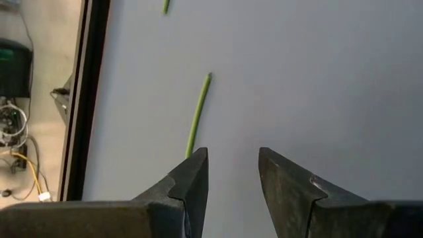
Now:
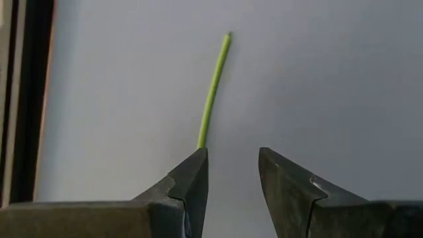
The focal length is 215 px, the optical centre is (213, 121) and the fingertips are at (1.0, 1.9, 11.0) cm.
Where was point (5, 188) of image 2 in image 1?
[65, 185]
